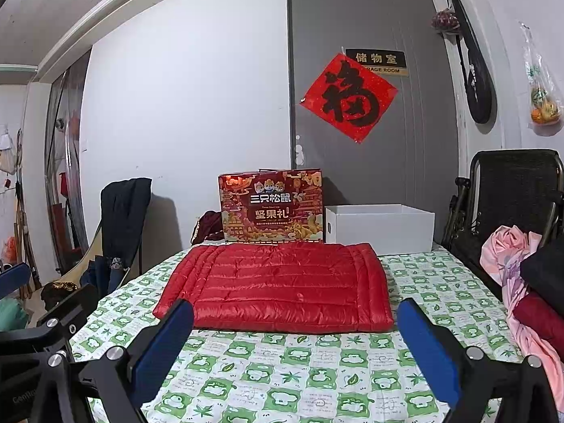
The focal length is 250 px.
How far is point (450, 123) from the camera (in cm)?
87.0
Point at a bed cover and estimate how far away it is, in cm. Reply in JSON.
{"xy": [249, 412], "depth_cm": 24.1}
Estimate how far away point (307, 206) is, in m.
0.89
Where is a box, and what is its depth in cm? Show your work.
Pixel: (278, 205)
Opposite edges: (221, 208), (323, 205)
Span in pixels = sqrt((323 - 221)**2 + (208 - 205)**2) = 102 px
Physical span ~ 38.4 cm
Depth = focal length * physical span / span in pixels = 250 * 38.4 / 102 = 94.1 cm
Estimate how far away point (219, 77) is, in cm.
96.9
